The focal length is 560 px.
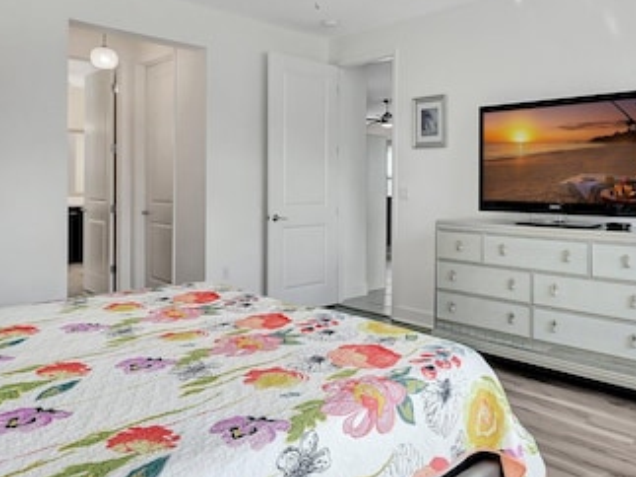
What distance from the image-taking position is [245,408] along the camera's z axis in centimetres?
145

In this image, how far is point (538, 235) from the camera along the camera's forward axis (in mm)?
3168

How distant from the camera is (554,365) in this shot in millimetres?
3162

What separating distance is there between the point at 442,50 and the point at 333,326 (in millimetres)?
2934

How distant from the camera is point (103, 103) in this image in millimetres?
6116

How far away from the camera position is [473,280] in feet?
11.8

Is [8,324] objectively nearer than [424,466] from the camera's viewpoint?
No

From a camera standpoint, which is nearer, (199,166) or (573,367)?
(573,367)

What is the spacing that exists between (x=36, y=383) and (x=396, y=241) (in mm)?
3405

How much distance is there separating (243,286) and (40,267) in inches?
58.6

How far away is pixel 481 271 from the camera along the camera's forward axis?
3530 millimetres

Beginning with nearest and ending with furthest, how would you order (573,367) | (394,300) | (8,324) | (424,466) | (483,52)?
(424,466), (8,324), (573,367), (483,52), (394,300)

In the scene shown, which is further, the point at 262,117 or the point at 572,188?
the point at 262,117

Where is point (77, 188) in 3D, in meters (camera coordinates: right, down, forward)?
(-3.35, -0.76, 8.92)

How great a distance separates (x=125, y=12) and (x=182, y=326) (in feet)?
9.44

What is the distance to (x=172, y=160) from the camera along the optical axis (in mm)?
5393

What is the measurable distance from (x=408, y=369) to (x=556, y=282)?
1.85 m

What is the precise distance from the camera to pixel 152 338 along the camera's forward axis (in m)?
2.11

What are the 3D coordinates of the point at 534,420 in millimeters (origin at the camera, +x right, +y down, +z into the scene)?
(1111, 930, 2777)

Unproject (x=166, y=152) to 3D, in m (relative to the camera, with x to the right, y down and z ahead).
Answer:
(-1.33, -0.80, 5.49)

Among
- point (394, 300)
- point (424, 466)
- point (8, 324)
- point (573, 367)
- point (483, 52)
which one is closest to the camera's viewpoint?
point (424, 466)

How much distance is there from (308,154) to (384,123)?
3901 mm

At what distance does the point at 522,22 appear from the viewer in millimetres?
3680
